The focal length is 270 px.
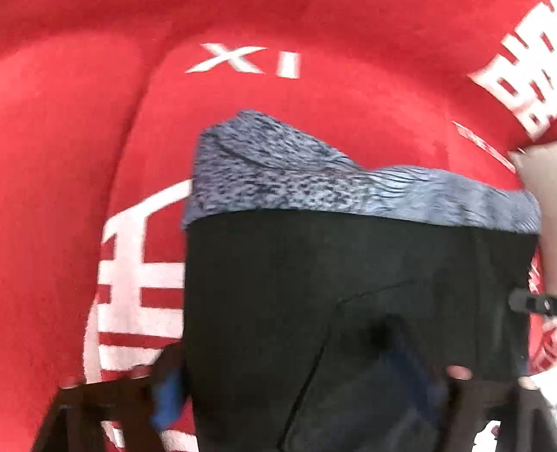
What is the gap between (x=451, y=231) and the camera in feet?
0.40

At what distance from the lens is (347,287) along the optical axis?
0.09 m

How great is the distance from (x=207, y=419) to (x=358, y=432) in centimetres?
5.6

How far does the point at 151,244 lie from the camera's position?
0.16 metres

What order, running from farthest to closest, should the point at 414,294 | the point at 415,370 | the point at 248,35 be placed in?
the point at 248,35, the point at 414,294, the point at 415,370

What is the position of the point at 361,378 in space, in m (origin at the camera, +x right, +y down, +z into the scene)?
(0.029, 0.055, 0.080)

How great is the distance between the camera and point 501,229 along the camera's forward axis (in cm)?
13.4

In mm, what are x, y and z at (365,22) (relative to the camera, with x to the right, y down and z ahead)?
(85, -218, 208)

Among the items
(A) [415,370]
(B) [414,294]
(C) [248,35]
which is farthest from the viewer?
(C) [248,35]

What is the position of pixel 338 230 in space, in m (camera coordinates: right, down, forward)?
(0.020, 0.001, 0.089)

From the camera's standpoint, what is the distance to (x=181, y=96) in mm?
187

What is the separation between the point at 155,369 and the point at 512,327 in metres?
0.22

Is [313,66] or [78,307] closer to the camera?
[78,307]

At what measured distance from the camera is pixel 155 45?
0.20 meters

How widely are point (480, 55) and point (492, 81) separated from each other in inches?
2.63

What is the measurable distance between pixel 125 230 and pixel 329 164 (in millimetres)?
137

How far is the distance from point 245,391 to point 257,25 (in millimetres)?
295

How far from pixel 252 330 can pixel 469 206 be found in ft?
0.46

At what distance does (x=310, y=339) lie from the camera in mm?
78

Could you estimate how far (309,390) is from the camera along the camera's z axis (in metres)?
0.07

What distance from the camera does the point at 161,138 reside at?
0.583ft

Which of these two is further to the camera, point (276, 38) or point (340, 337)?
point (276, 38)

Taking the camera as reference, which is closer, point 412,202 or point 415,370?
point 415,370
